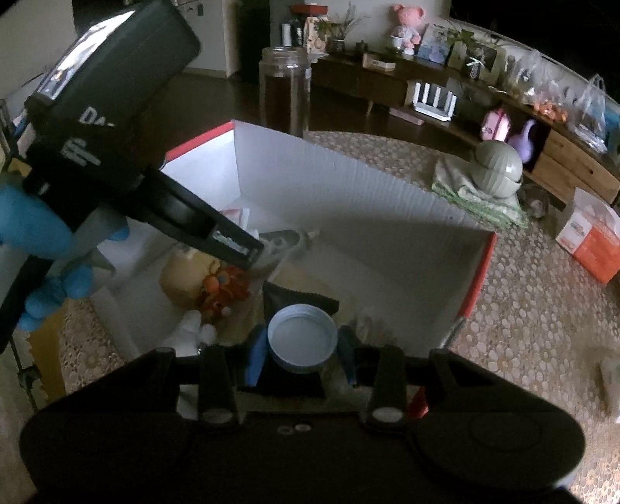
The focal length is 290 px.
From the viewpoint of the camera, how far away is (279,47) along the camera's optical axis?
0.29 m

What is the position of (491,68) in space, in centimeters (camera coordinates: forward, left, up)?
(113.0, -110.1, 116.0)

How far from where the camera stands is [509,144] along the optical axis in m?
1.19

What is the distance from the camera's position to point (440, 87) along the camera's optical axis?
4.449ft

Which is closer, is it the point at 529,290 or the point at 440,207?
the point at 440,207

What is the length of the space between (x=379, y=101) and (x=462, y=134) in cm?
57.4

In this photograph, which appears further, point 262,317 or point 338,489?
point 262,317

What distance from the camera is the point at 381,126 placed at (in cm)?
163.5

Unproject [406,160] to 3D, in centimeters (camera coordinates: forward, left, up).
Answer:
(44.3, -17.3, 17.7)

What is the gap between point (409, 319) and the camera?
0.25 meters

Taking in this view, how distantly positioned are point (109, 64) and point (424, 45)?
2.02m

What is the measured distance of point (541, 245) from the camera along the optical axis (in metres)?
0.33

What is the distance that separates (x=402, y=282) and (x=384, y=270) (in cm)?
2.1

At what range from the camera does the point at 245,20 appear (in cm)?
185.2

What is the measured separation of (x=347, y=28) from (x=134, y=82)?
232.4 centimetres

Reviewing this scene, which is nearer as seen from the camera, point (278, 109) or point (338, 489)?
point (338, 489)

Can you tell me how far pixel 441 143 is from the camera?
1535 millimetres
